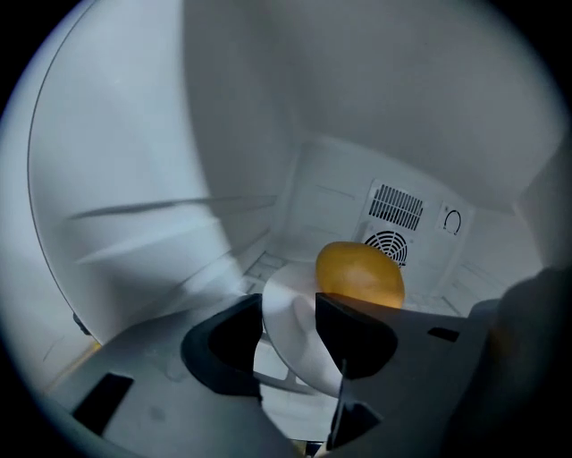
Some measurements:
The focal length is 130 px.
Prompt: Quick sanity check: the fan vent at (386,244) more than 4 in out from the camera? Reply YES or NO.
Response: YES

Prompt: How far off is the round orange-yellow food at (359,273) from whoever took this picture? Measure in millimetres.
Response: 94 mm

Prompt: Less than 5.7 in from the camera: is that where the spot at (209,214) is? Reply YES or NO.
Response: YES

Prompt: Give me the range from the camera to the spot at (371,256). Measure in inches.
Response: 3.9 in

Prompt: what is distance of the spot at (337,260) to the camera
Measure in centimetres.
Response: 10.4 cm

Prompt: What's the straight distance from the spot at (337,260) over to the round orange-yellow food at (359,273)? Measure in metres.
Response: 0.020 m

